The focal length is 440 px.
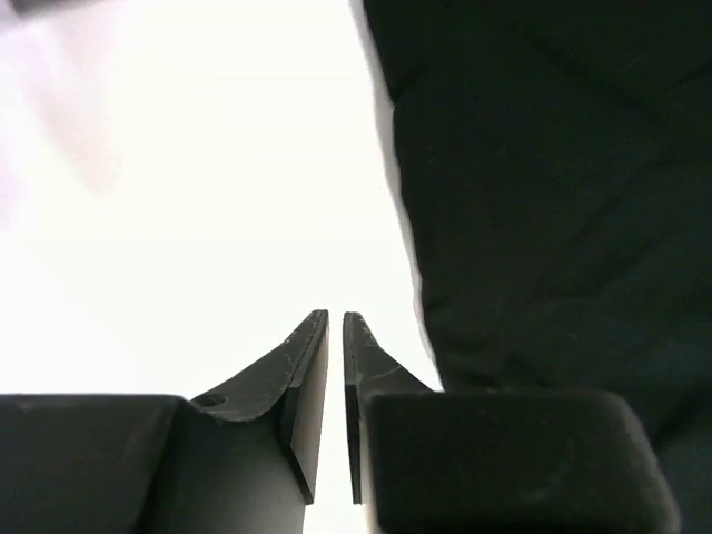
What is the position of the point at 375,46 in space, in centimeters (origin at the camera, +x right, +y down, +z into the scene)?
(0.6, -8.3, 15.8)

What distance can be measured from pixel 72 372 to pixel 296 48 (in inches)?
6.74

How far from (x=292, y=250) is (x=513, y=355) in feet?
0.372

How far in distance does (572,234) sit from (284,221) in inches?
4.81

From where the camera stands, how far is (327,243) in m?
0.183

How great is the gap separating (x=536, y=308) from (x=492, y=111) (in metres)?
0.089

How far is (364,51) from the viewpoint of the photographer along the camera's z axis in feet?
0.521

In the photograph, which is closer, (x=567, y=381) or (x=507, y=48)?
(x=507, y=48)

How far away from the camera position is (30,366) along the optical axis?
194 mm

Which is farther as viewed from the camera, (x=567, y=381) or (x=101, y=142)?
(x=567, y=381)

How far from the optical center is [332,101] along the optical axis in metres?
0.165

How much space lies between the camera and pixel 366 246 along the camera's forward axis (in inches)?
7.27

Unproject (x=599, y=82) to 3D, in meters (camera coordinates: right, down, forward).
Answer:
(0.092, -0.073, 0.165)

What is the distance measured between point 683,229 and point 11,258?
11.17 inches

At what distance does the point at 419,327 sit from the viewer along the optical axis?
19.8 cm

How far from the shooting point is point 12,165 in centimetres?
16.5

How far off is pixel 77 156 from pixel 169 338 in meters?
0.083

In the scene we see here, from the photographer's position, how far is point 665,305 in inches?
7.75

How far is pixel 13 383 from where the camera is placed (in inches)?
7.74

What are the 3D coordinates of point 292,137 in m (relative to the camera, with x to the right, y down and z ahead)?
(-0.026, -0.053, 0.168)
